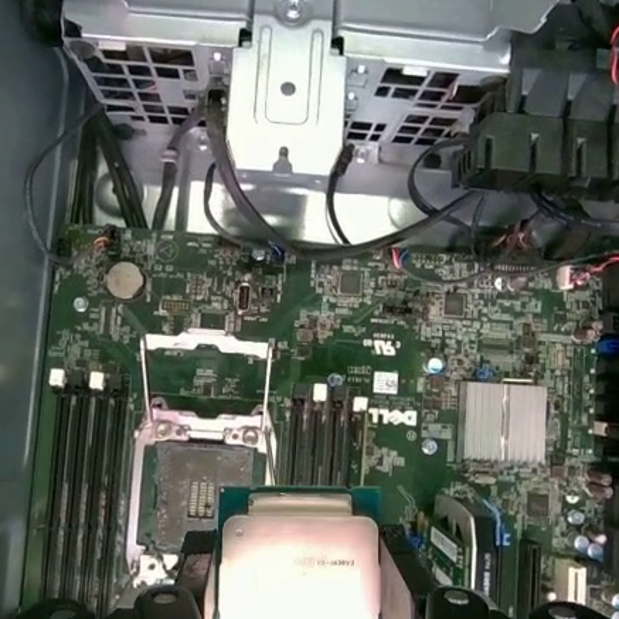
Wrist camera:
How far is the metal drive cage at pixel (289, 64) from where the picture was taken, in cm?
Looks like 23 cm.
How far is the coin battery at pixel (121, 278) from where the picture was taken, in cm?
Looks like 30 cm.
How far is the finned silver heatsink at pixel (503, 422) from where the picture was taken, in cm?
Looks like 30 cm.
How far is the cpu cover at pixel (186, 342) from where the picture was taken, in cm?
Looks like 30 cm.
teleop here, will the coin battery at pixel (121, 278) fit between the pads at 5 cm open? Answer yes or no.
yes
